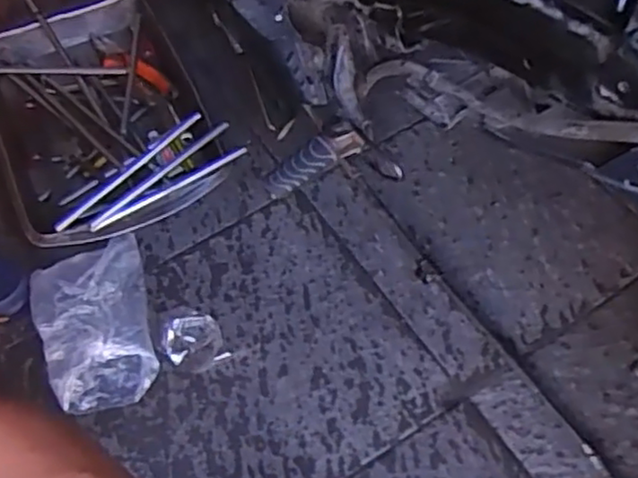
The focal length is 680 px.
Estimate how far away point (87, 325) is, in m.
0.69
